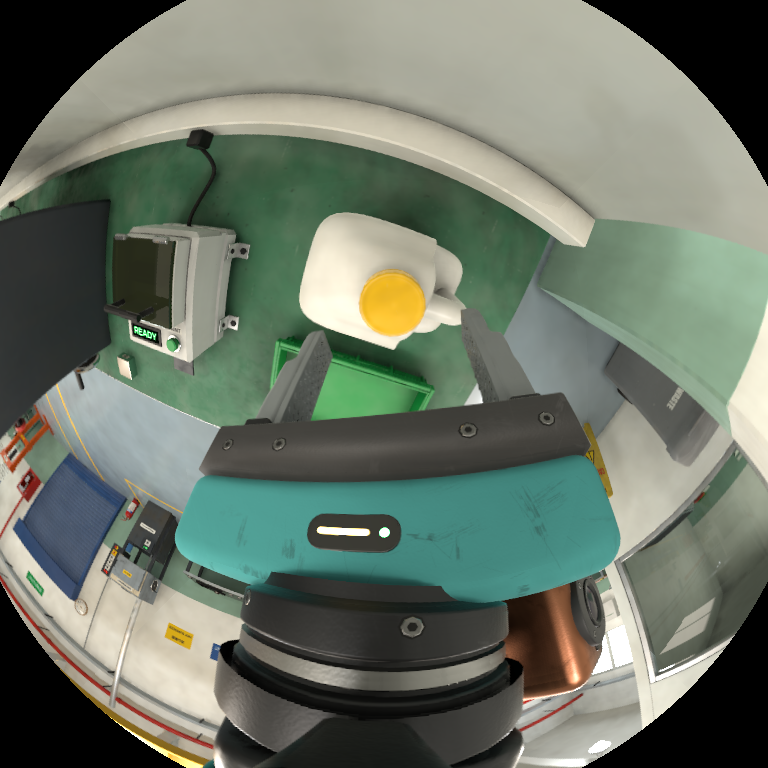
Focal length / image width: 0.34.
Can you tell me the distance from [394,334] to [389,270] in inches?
1.83

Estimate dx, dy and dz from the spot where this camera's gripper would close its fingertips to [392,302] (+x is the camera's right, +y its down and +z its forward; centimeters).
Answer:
(0.1, -2.6, 2.2)

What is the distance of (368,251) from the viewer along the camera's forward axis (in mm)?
188

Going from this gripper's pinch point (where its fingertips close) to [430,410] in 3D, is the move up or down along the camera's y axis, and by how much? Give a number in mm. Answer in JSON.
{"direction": "down", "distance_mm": 37}

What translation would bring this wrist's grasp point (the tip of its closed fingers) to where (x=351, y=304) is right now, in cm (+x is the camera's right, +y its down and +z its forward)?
(-3.2, -3.7, 5.9)

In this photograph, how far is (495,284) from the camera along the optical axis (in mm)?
412

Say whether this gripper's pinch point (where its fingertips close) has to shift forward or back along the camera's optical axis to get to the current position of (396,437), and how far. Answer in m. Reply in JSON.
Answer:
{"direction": "back", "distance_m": 0.088}

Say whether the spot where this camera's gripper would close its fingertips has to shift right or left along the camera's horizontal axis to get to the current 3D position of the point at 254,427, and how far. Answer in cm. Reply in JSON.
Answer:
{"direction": "left", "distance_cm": 4.6}

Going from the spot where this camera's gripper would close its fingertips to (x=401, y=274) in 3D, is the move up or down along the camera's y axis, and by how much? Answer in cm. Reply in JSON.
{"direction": "up", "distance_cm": 4.3}

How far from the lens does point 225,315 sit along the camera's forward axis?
1.458ft

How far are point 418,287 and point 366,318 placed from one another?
0.138ft

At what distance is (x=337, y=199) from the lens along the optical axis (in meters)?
0.34

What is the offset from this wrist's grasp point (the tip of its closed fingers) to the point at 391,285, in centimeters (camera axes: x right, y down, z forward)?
(0.0, -3.6, 1.6)

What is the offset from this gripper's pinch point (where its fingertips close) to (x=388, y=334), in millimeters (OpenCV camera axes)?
(-2, -6, 34)

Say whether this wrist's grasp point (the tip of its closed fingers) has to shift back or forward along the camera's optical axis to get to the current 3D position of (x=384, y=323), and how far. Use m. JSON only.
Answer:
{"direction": "forward", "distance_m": 0.030}

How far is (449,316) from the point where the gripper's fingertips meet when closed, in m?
0.09

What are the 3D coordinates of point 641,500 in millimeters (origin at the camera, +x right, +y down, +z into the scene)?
(1857, 840, 1074)

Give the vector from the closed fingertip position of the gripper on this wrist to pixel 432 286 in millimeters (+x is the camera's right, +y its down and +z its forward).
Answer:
(35, -50, 51)

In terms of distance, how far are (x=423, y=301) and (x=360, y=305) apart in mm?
43

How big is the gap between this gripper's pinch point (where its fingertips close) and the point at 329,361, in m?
0.04
